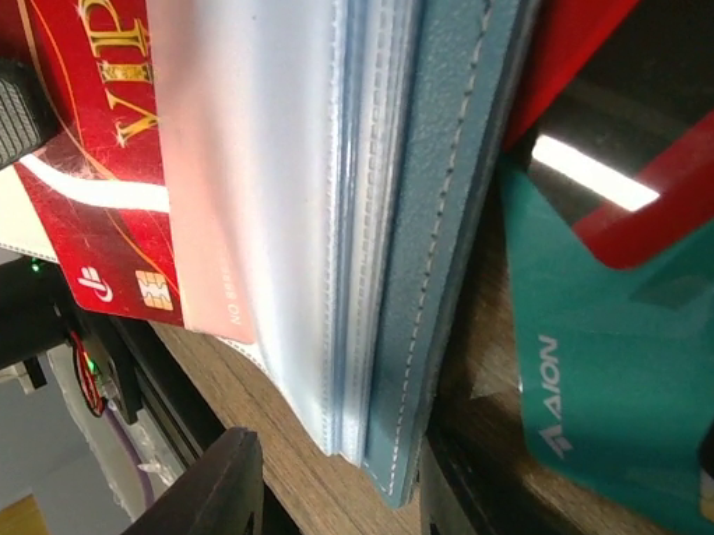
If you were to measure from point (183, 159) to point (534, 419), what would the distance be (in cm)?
7.2

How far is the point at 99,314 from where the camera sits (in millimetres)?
294

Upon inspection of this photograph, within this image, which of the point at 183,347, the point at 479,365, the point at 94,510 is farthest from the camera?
the point at 94,510

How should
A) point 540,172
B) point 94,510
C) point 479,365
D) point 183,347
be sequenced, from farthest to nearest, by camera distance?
point 94,510
point 183,347
point 479,365
point 540,172

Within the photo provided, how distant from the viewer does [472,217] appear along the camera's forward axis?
66 mm

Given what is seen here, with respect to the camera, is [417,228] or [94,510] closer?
[417,228]

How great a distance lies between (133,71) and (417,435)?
0.079 m

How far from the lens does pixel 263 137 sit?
2.99 inches

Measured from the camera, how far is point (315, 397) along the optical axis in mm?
96

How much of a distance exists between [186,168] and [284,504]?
13.0 centimetres

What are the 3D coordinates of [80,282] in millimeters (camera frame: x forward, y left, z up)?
(134, 70, -4)

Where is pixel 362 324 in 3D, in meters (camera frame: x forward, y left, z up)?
(0.082, -0.001, -0.009)

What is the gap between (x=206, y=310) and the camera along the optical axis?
11.8cm

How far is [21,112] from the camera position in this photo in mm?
101

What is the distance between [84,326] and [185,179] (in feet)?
0.841

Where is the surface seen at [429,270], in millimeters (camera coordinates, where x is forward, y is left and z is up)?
(72, -9, 0)

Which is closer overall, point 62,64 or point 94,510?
point 62,64

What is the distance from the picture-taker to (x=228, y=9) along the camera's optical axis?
7.1 centimetres

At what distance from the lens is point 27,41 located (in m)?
0.098

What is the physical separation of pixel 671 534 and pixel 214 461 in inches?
2.34

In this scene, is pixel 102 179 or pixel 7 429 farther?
pixel 7 429

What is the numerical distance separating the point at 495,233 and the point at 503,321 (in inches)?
0.51

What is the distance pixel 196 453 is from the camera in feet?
0.847
